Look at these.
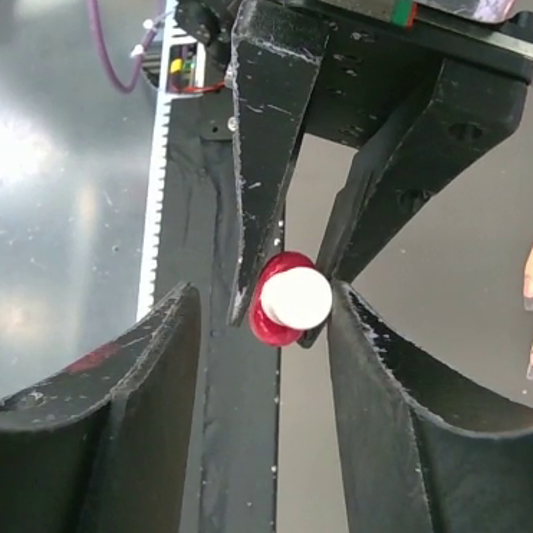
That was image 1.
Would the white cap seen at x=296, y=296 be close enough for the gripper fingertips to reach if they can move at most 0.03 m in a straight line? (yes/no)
yes

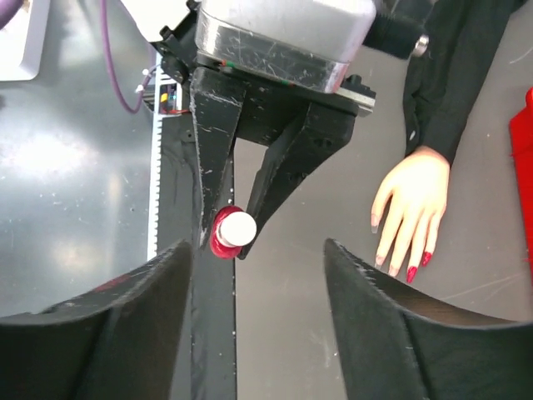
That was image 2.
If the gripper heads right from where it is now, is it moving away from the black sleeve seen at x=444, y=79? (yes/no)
no

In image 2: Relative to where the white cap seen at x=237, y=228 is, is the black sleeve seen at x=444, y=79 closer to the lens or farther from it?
farther

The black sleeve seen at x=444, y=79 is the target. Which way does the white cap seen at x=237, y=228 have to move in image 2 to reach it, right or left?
right

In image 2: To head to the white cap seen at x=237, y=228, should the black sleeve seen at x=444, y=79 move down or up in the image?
down

